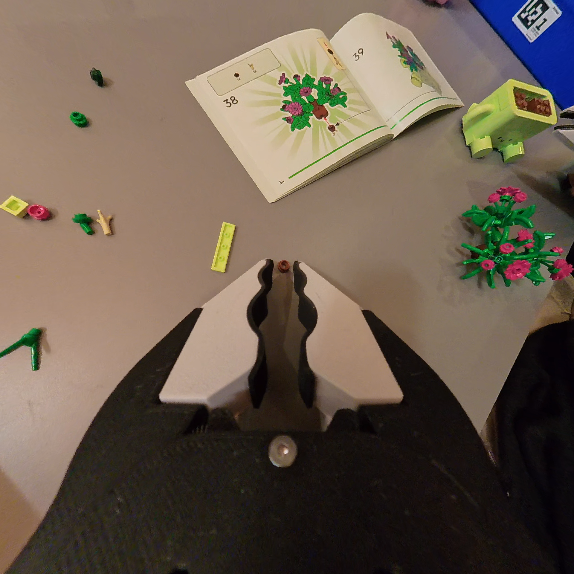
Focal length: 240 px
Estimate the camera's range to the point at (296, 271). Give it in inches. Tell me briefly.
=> From the lens, the point at (296, 271) is about 5.0 inches away.
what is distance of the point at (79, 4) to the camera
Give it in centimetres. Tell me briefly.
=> From the lens, the point at (79, 4) is about 15.8 centimetres away.
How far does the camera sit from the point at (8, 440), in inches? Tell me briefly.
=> Looking through the camera, the point at (8, 440) is about 4.0 inches away.
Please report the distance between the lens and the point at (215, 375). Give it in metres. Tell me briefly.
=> The point at (215, 375) appears at a camera distance of 0.070 metres.
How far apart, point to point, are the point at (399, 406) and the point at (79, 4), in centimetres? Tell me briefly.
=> The estimated distance from the point at (79, 4) to the point at (399, 406) is 28.9 centimetres.
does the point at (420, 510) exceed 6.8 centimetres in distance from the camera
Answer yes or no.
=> No.
